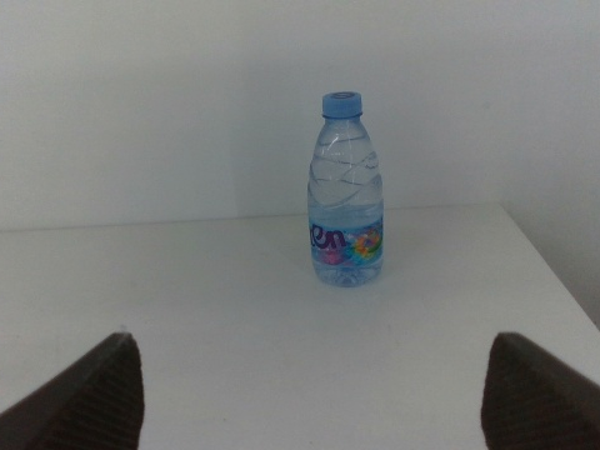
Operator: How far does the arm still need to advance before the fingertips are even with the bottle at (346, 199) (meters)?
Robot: 0.346 m
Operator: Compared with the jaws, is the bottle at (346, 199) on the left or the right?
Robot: right
